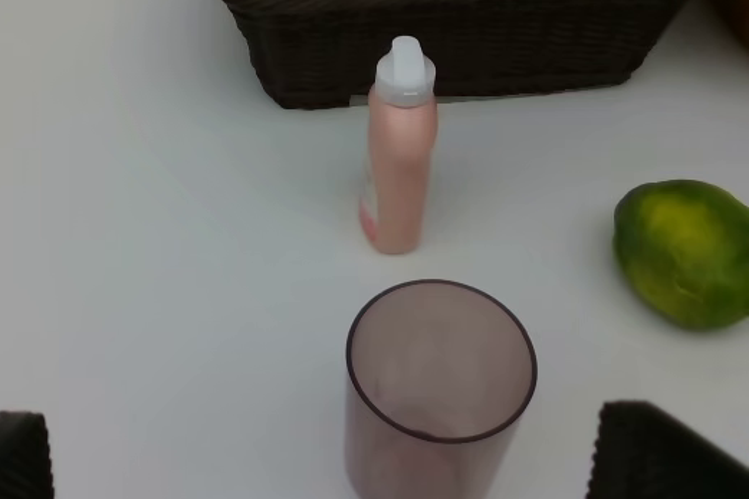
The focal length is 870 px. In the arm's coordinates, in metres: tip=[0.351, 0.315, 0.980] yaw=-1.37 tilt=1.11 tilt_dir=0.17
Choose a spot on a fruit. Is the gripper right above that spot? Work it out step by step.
Fruit: pixel (680, 230)
Where the gripper would land: below the picture
Offset right in the picture ≈ 0.192 m
Offset up in the picture ≈ 0.208 m
Picture right, in the arm's axes = (cos(yaw), sin(yaw)) = (cos(-1.37), sin(-1.37)) = (0.199, -0.980)
Picture up, in the arm's axes = (-sin(yaw), cos(yaw)) = (0.980, 0.199)
Move = offset right · picture right + offset up · picture up = 0.192 · (0.199, -0.980) + 0.208 · (0.980, 0.199) = (0.242, -0.147) m
Goal = tip + move = (0.351, 0.315) + (0.242, -0.147) = (0.593, 0.168) m
Distance to move = √(0.242² + (-0.147)²) = 0.283 m
Lined up (within 0.02 m)? 0.283 ≥ 0.02, so no
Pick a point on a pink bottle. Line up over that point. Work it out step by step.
Pink bottle: pixel (401, 102)
Where the gripper would land: below the picture
Offset right in the picture ≈ 0.058 m
Offset up in the picture ≈ 0.248 m
Picture right, in the arm's axes = (cos(yaw), sin(yaw)) = (cos(-1.37), sin(-1.37)) = (0.199, -0.980)
Picture up, in the arm's axes = (-sin(yaw), cos(yaw)) = (0.980, 0.199)
Move = offset right · picture right + offset up · picture up = 0.058 · (0.199, -0.980) + 0.248 · (0.980, 0.199) = (0.255, -0.007) m
Goal = tip + move = (0.351, 0.315) + (0.255, -0.007) = (0.606, 0.308) m
Distance to move = √(0.255² + (-0.007)²) = 0.255 m
Lined up already (within 0.02 m)? 0.255 ≥ 0.02, so no
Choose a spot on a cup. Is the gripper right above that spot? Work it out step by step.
Cup: pixel (440, 360)
Where the gripper would land: below the picture
Offset right in the picture ≈ 0.073 m
Offset up in the picture ≈ 0.138 m
Picture right, in the arm's axes = (cos(yaw), sin(yaw)) = (cos(-1.37), sin(-1.37)) = (0.199, -0.980)
Picture up, in the arm's axes = (-sin(yaw), cos(yaw)) = (0.980, 0.199)
Move = offset right · picture right + offset up · picture up = 0.073 · (0.199, -0.980) + 0.138 · (0.980, 0.199) = (0.150, -0.044) m
Goal = tip + move = (0.351, 0.315) + (0.150, -0.044) = (0.501, 0.271) m
Distance to move = √(0.150² + (-0.044)²) = 0.156 m
Lined up (within 0.02 m)? 0.156 ≥ 0.02, so no
